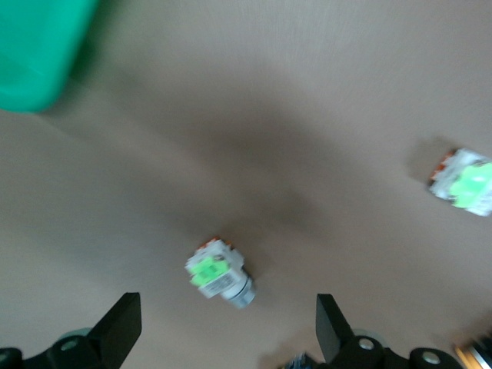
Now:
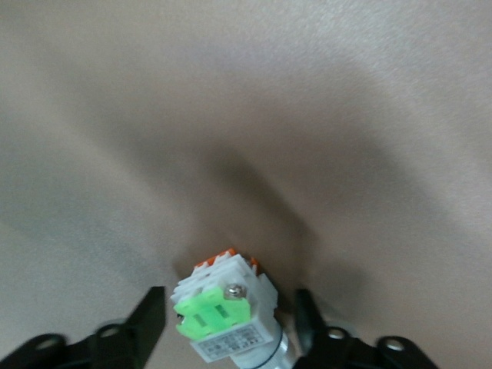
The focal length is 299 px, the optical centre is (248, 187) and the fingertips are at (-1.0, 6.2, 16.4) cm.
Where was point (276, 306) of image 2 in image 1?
[243, 264]
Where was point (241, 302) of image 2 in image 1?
[222, 262]
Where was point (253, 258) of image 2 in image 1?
[228, 241]
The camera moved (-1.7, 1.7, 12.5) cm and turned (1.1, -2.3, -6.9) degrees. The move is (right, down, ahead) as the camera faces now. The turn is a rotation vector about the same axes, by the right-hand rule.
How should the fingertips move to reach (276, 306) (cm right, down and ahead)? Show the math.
Same point in image 1: (243, 264)
Lens distortion: small
Without the rotation = (243, 264) rotated by (-1.1, 2.3, 6.9) degrees = (245, 270)
Shift in y = 270 − 306 = -36 px
Pixels from centre = 270 − 187 = 83 px
Depth = (focal length × move down − pixels from centre × move ahead) ÷ shift = (299 × 1.7 − 83 × 12.5) ÷ (-36) = (508.3 − 1037.5) ÷ (-36) = -529.2 ÷ (-36) = 14.7 cm
Right of the camera = (x − centre x) × depth ÷ focal length = (276 − 248) × 14.7 ÷ 299 = 1.4 cm
Down from the camera = (y − centre y) × depth ÷ focal length = (306 − 187) × 14.7 ÷ 299 = 5.9 cm
From the fingertips = (right, down, depth) − fingertips = (1.4, 5.9, 14.7) − (-1.0, 6.2, 16.4) = (2.4, -0.3, -1.7) cm
Would the fingertips close on that exact spot? maybe
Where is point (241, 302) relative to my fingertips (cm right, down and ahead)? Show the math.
Same point in image 1: (222, 262)
Lens distortion: small
Without the rotation = (222, 262) rotated by (-1.1, 2.3, 6.9) degrees = (225, 265)
Shift in y = 265 − 302 = -37 px
Pixels from centre = 265 − 187 = 78 px
Depth = (focal length × move down − pixels from centre × move ahead) ÷ shift = (299 × 1.7 − 78 × 12.5) ÷ (-37) = (508.3 − 975) ÷ (-37) = -466.7 ÷ (-37) = 12.6 cm
Right of the camera = (x − centre x) × depth ÷ focal length = (241 − 248) × 12.6 ÷ 299 = -0.3 cm
Down from the camera = (y − centre y) × depth ÷ focal length = (302 − 187) × 12.6 ÷ 299 = 4.8 cm
From the fingertips = (right, down, depth) − fingertips = (-0.3, 4.8, 12.6) − (-1.0, 6.2, 16.4) = (0.7, -1.4, -3.8) cm
Would the fingertips close on that exact spot? maybe
